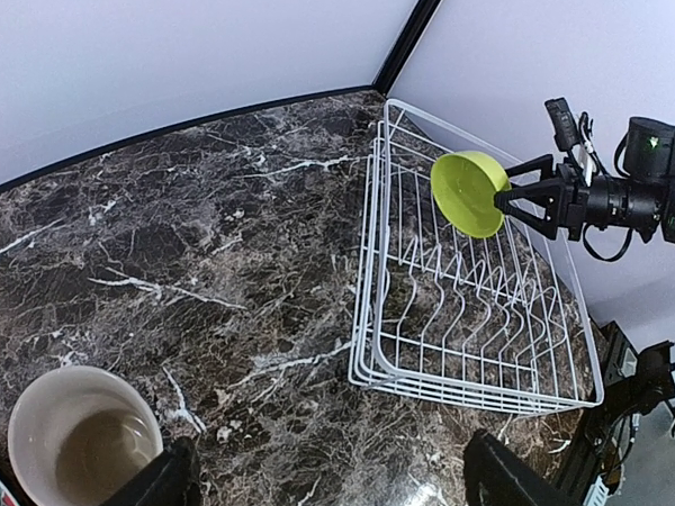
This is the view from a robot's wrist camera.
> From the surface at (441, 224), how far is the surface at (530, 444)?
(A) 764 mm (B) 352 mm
(B) 352 mm
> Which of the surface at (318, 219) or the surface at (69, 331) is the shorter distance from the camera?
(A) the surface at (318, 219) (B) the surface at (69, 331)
(B) the surface at (69, 331)
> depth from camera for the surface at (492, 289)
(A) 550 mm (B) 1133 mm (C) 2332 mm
(A) 550 mm
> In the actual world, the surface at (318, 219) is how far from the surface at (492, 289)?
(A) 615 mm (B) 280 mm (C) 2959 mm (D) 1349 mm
(B) 280 mm
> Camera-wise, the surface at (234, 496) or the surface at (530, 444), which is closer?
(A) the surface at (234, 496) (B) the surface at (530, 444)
(A) the surface at (234, 496)
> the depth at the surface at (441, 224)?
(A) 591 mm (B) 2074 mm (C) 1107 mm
(A) 591 mm
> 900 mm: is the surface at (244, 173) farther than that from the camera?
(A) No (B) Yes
(A) No
